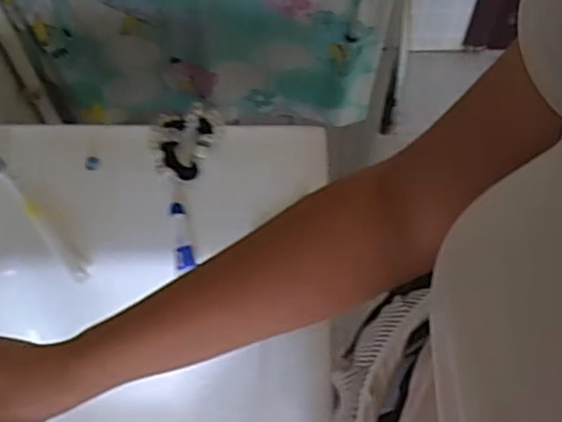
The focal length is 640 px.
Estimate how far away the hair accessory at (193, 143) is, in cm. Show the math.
Edges: (200, 103), (167, 171)
Real size ≈ 8.0 cm
Size in pixels = sqrt((200 - 167)^2 + (171 - 103)^2) = 76 px
Distance from the camera = focal length * real size / size in pixels = 640 * 8.0 / 76 = 67.4 cm
